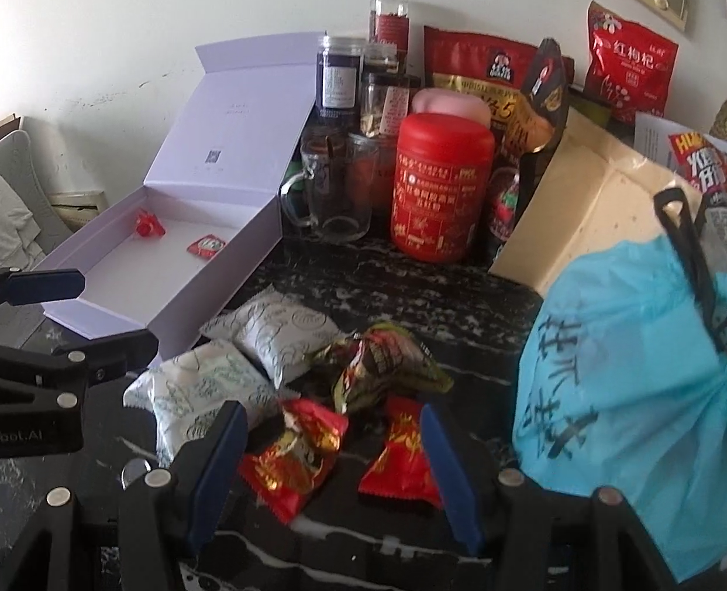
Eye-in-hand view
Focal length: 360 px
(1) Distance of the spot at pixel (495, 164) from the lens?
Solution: 14.4 inches
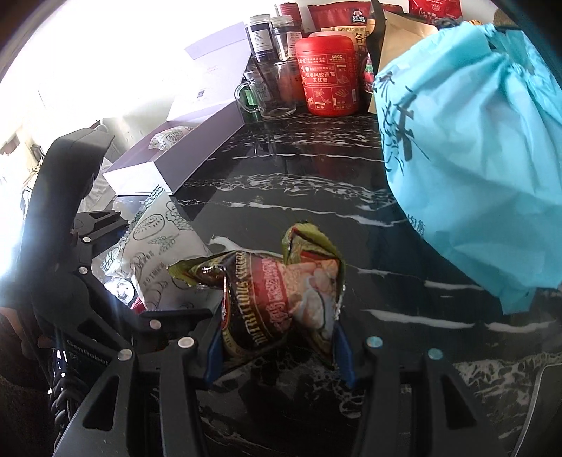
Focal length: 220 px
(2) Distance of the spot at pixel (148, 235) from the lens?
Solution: 5.5 inches
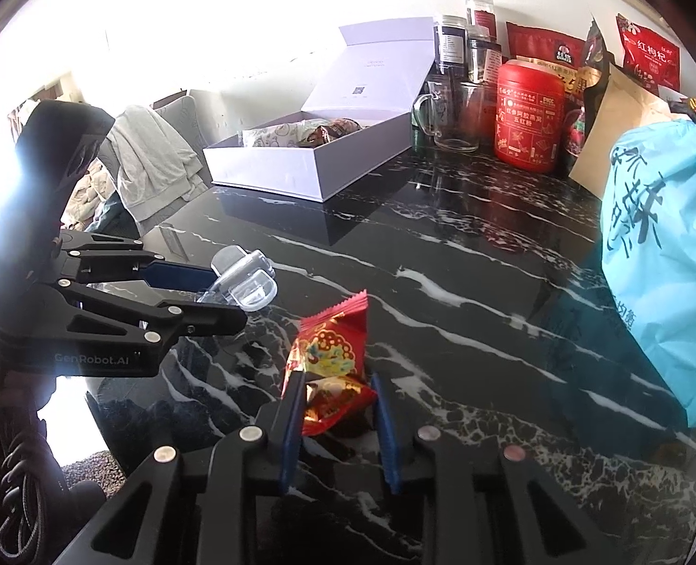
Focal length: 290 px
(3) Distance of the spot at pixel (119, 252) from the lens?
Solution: 5.5 inches
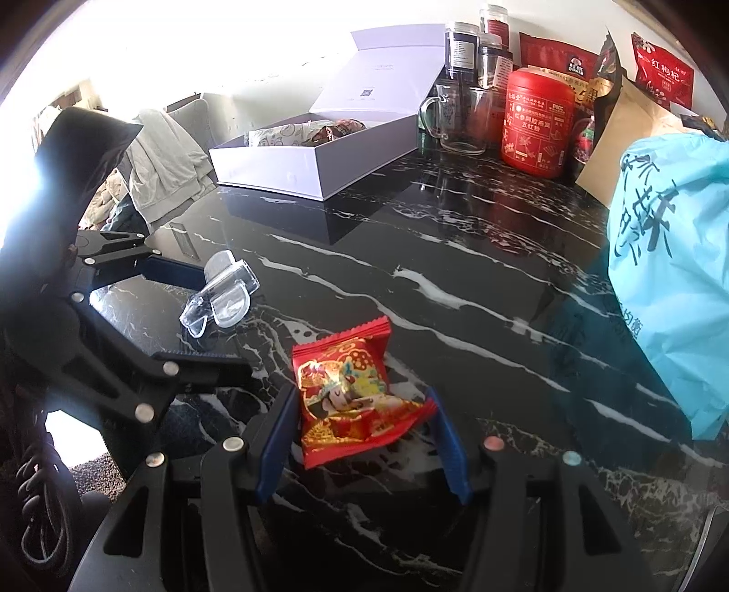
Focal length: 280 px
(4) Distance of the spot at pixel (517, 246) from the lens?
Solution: 7.9 inches
